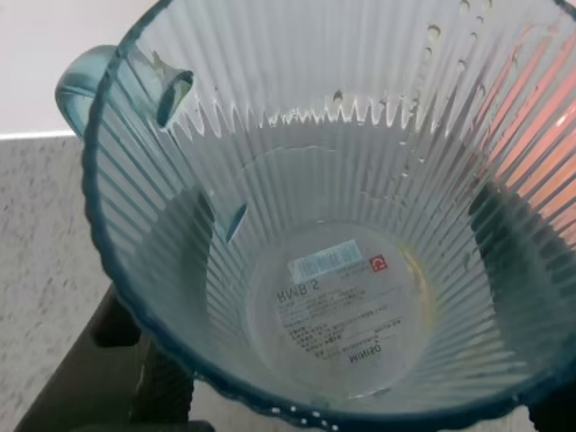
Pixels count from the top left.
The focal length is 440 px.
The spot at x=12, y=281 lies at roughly 0.326 m from the camera.
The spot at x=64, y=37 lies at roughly 0.308 m from the camera.
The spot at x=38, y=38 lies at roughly 0.311 m from the camera.
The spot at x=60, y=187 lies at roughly 0.361 m from the camera.
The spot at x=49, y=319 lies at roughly 0.308 m from the camera.
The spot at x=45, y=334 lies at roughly 0.303 m from the camera.
